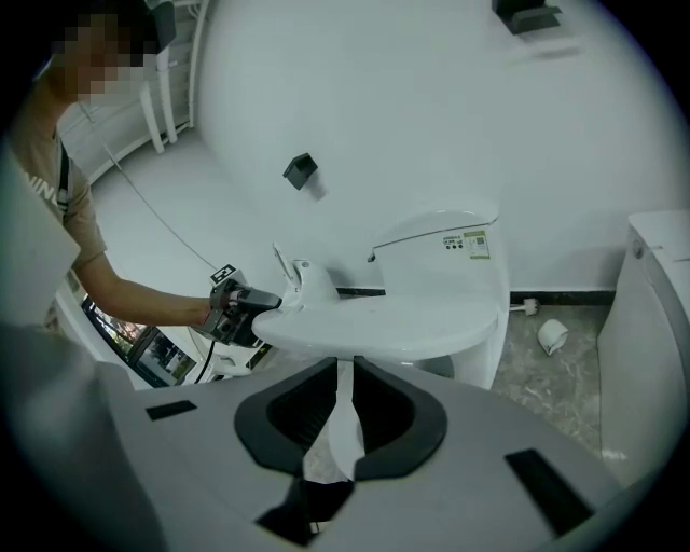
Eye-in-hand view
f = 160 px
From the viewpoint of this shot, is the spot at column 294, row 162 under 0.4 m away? No.
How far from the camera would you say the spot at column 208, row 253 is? Depth: 1.28 m.
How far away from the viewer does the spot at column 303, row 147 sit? Roughly 0.70 m from the viewpoint.
